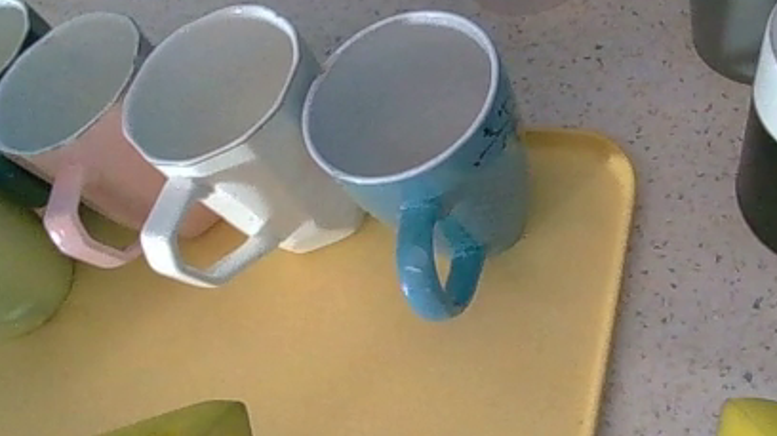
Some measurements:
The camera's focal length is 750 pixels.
> If you walked around to the far side and faced the camera, would the blue mug near 412,117 be on your left or right relative to the pale pink cup?
(a) left
(b) right
a
> If the gripper drifted off the white mug near 212,111 and ended up over the pale pink cup, which way did it drift, left or right?
(a) left
(b) right
a
> Does the left half of the photo contain more or less of the white mug near 212,111 than the right half?
(a) more
(b) less
a
